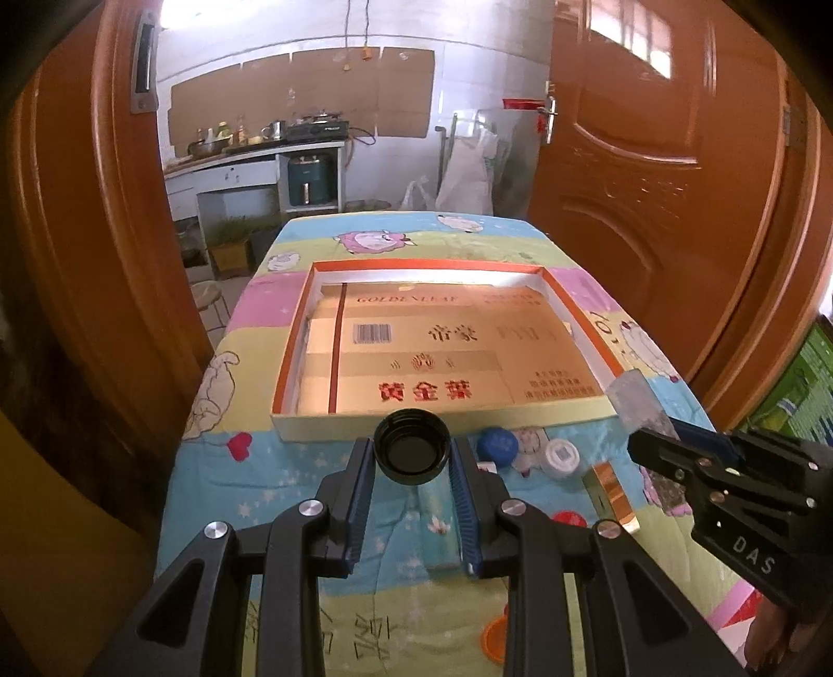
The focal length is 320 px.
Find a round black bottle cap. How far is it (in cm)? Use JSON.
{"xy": [412, 458], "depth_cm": 12.3}
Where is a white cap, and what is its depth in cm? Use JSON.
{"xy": [559, 458], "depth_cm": 20.9}
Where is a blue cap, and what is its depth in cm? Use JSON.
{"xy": [497, 445], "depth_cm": 21.6}
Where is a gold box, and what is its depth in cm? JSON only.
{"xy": [614, 494], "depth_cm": 18.1}
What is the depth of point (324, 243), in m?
0.485
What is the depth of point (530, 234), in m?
0.600
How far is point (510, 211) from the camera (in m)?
1.501
